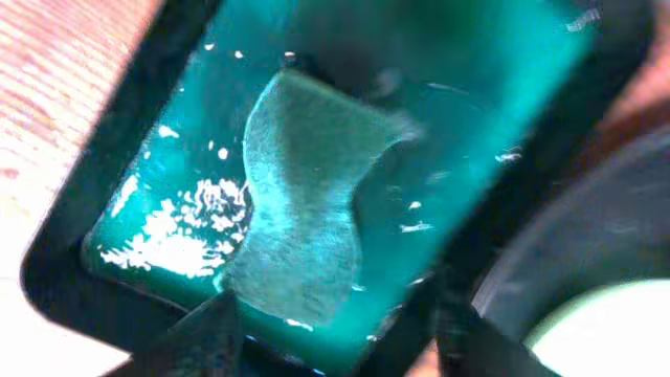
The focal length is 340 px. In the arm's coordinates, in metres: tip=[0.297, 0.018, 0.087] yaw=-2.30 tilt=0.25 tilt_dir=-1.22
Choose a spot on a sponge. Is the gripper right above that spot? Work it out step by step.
Sponge: at (319, 137)
Where the gripper would land: (315, 217)
Error right in the image ≈ 0.002 m
Error up in the image ≈ 0.041 m
Image right, in the arm's axes = (cos(yaw), sin(yaw)) = (cos(-2.30), sin(-2.30)) = (-0.666, -0.746)
Image up, in the arm's axes = (-sin(yaw), cos(yaw)) = (0.746, -0.666)
Move = error right × image right + error up × image up = 0.002 × (-0.666, -0.746) + 0.041 × (0.746, -0.666) = (0.029, -0.029) m
Target = tip + move = (0.297, 0.018) + (0.029, -0.029) = (0.326, -0.011) m
Distance to move = √(0.029² + (-0.029)²) = 0.041 m
Lined up (within 0.02 m)? 0.041 ≥ 0.02, so no
